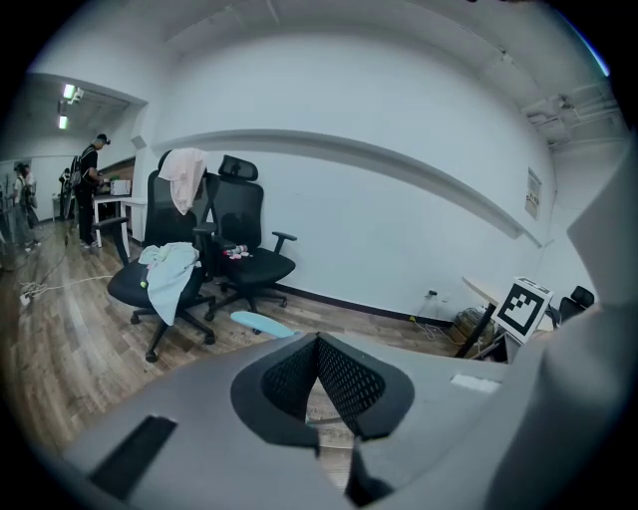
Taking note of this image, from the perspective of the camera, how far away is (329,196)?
123.6cm

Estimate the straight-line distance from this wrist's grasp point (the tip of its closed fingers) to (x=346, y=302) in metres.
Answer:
1.48

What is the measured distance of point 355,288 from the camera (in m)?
1.45

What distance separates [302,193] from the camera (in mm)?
1254

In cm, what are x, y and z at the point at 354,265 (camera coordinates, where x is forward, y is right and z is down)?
(138.4, 34.0, 8.9)

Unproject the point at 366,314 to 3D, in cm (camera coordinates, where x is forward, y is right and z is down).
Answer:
(147.7, 50.5, 61.0)

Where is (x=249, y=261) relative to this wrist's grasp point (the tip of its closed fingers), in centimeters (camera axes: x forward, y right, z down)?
(93.7, -50.7, -1.3)

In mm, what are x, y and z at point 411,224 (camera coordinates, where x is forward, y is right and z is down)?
(1213, 836, -283)

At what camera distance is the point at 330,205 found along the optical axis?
4.120ft

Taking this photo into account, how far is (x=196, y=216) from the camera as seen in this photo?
807 mm

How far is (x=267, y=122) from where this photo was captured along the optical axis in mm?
966

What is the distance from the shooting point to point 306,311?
1341 millimetres

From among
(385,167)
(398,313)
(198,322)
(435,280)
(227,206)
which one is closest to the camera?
(198,322)

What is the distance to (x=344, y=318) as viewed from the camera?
4.447 feet

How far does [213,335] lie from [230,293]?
547 mm

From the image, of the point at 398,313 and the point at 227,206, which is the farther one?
the point at 398,313

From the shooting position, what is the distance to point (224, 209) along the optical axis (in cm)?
98.7

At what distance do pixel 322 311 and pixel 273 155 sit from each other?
4.967ft

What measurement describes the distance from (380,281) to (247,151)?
1.79 m

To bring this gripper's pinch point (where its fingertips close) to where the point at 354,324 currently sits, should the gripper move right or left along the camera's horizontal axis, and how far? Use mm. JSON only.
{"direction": "right", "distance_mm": 328}

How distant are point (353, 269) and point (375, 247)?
11.33 inches

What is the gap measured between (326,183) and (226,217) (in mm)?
844

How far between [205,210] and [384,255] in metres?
1.46

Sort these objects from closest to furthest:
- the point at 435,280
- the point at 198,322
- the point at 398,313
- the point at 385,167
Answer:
the point at 198,322 → the point at 385,167 → the point at 435,280 → the point at 398,313

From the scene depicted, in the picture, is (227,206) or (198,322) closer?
(198,322)

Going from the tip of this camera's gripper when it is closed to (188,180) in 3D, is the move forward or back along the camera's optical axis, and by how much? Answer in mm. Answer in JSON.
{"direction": "forward", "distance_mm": 591}

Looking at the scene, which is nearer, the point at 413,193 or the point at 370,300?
the point at 413,193
